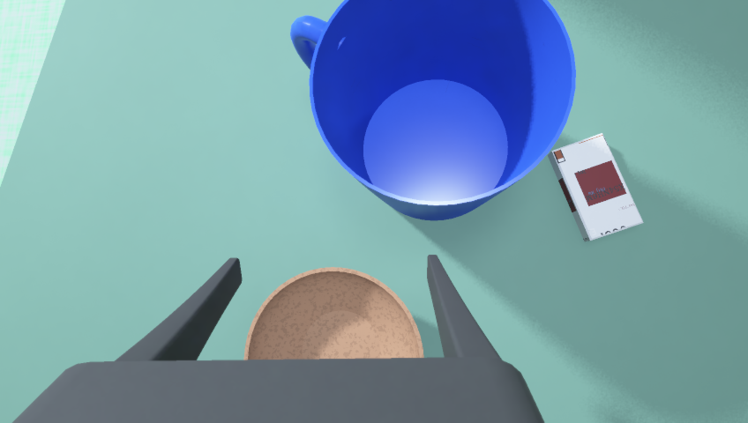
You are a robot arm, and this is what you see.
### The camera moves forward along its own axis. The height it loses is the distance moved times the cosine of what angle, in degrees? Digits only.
11

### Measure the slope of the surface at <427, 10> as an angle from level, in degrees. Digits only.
86

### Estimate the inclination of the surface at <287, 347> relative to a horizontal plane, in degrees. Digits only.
38

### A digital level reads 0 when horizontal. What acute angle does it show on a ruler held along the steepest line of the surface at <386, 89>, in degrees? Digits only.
86

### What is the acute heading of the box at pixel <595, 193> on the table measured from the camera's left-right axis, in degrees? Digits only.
71

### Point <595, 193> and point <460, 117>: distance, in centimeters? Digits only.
8.1

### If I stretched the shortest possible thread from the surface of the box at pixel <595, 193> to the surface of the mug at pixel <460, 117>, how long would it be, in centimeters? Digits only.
2.0

